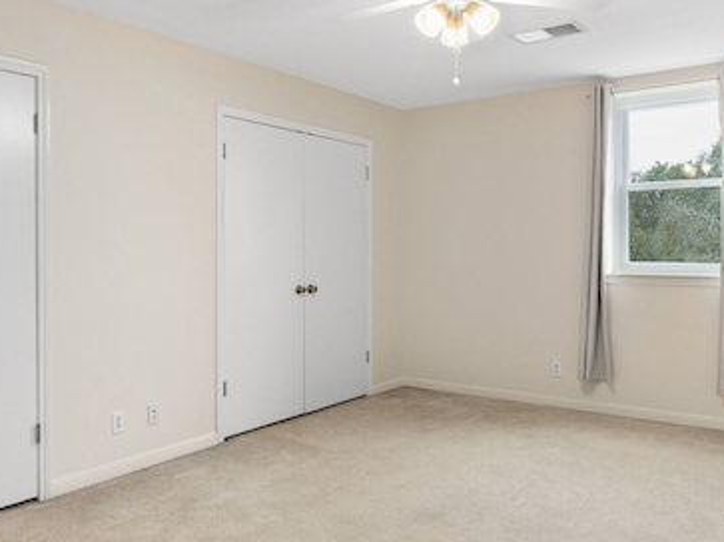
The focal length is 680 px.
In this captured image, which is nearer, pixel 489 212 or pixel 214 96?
pixel 214 96

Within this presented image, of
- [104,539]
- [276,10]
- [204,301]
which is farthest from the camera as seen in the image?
[204,301]

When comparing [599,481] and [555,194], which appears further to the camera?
[555,194]

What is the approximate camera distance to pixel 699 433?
452 cm

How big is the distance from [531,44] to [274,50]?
1609mm

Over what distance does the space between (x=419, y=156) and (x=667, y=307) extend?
7.91ft

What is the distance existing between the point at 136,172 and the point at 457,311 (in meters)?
3.02

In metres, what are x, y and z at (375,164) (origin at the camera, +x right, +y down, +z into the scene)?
(0.12, -0.92, 5.77)

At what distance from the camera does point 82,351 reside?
3.62 m

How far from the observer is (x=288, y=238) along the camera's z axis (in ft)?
16.1

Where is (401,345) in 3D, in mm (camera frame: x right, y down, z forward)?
(363, 670, 6159)

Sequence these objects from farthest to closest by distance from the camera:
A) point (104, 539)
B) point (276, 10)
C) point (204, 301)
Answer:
1. point (204, 301)
2. point (276, 10)
3. point (104, 539)

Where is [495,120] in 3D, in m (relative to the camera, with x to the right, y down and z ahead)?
(1.10, -1.25, 5.55)

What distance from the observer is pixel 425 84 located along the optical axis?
202 inches

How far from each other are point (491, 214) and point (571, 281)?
87 centimetres

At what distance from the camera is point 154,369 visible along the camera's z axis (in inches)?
157

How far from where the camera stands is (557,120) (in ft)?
17.2

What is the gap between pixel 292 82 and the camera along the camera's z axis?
490cm

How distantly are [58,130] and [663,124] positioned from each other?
404cm

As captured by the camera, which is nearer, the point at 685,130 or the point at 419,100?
the point at 685,130

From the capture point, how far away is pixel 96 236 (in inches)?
144

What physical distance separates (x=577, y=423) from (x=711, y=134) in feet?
7.34

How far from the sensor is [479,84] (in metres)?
5.16
